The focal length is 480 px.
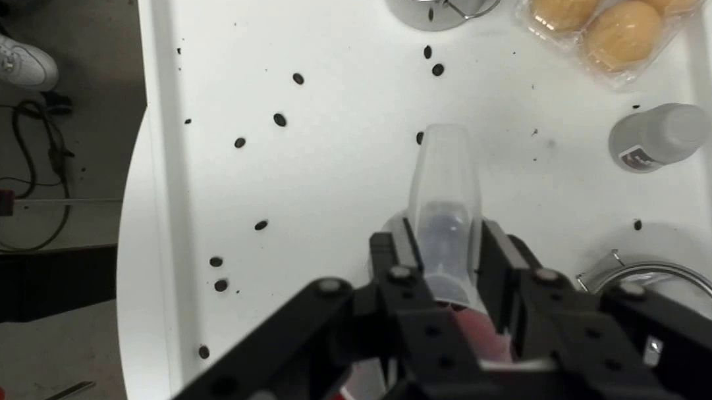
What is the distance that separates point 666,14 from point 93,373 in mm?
1435

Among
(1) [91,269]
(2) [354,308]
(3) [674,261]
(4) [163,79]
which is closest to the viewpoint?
(2) [354,308]

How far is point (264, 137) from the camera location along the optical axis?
421mm

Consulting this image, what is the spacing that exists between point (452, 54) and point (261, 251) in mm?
231

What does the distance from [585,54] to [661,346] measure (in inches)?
11.68

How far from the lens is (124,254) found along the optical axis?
0.443 m

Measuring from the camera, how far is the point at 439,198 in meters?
0.176

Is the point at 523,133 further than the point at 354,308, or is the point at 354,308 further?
the point at 523,133

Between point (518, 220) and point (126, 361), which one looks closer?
point (518, 220)

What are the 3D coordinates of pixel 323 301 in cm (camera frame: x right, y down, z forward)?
(-0.8, 2.4, 11.3)

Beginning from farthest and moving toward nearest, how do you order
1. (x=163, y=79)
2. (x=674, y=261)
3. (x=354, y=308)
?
(x=163, y=79) → (x=674, y=261) → (x=354, y=308)

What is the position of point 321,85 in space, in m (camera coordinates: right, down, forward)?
(-0.030, -0.098, 0.413)

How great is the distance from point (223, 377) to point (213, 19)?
409mm

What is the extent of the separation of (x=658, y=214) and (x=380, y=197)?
0.693ft

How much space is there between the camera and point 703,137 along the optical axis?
291mm

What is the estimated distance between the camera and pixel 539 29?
1.214 ft

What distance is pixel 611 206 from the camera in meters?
0.372

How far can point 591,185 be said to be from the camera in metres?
0.375

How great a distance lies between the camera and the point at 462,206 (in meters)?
0.172

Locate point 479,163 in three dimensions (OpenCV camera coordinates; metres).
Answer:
(0.099, -0.029, 0.389)

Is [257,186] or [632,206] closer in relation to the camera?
[632,206]

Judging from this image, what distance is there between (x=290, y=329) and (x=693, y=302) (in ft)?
1.182

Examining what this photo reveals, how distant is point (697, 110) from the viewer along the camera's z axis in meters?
0.294
